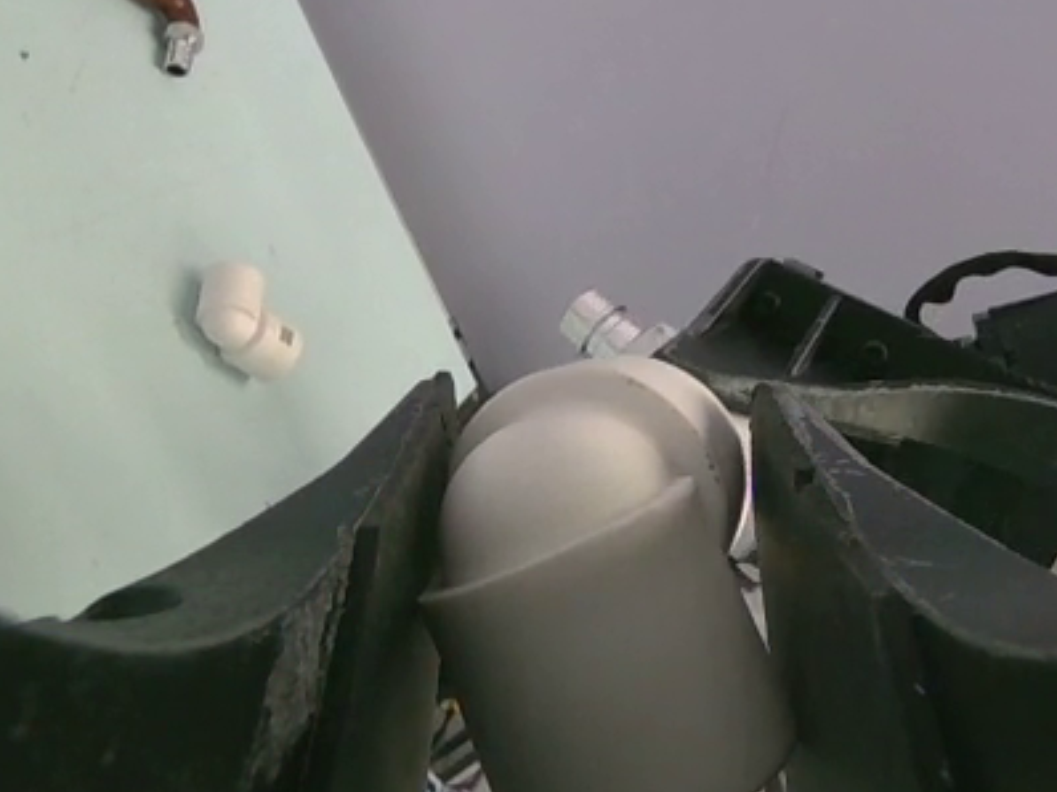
Grasp planning: width of the loose white elbow connector @ (248, 317)? Answer: Something like 3.5 cm.
How far does the loose white elbow connector @ (248, 317) extend at its longest? Answer: It measures roughly 7.3 cm.
